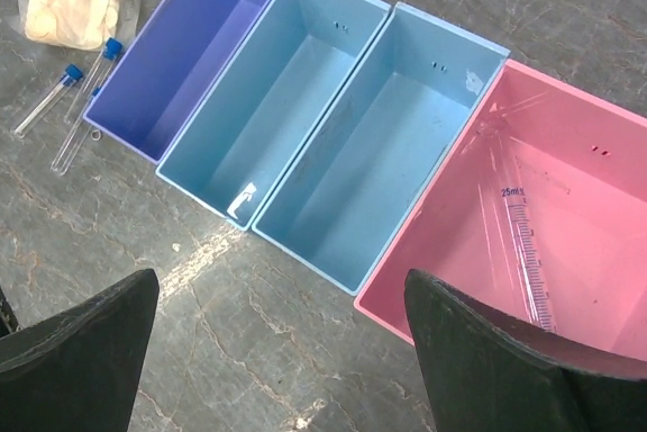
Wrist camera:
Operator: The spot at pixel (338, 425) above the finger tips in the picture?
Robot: No.
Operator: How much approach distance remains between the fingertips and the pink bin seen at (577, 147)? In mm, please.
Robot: Approximately 134 millimeters.
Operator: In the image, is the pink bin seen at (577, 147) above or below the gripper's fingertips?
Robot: Above.
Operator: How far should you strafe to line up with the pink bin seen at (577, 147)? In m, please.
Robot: 0.189 meters right.
